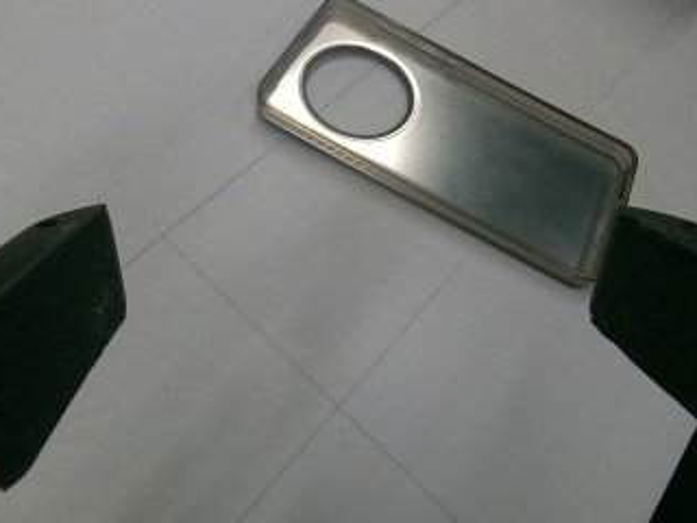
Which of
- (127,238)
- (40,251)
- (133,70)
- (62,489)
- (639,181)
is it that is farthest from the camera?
(639,181)

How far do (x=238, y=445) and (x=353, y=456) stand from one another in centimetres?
4.0

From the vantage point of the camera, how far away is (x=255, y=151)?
7.98 inches

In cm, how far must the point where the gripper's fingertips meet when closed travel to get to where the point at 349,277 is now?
8.1

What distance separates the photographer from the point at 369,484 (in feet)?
0.53

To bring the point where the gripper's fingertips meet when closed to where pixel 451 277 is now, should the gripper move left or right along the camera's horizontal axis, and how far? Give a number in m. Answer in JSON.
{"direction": "right", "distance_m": 0.042}

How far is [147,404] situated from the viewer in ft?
0.52

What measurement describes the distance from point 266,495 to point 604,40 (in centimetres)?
28.3

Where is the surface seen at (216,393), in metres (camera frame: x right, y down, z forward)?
(-0.046, 0.046, 0.163)

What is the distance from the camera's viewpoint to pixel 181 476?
5.97 inches

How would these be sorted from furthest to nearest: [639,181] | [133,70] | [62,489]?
[639,181] → [133,70] → [62,489]

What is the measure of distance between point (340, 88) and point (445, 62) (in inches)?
2.25

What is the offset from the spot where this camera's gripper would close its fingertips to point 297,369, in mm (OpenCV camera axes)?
(-18, 44, 63)

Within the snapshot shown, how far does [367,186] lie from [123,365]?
0.12 metres

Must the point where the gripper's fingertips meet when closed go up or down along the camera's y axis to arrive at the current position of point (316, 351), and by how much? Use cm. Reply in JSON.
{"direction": "down", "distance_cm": 3.8}

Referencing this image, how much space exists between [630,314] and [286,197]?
0.460 ft

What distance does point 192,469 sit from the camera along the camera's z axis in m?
0.15

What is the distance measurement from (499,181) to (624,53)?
12.3cm

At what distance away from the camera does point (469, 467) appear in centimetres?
16.9

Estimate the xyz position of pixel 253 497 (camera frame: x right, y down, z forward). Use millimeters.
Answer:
(-31, 77, 153)

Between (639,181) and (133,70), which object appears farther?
(639,181)

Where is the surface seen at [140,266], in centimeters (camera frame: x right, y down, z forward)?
(-7.9, 0.2, 17.5)

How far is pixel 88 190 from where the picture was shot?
183 mm

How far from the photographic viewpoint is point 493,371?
0.602 feet

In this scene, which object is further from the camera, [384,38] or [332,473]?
[384,38]

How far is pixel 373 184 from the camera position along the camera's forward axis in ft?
0.68

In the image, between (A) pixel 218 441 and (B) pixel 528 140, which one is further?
(B) pixel 528 140
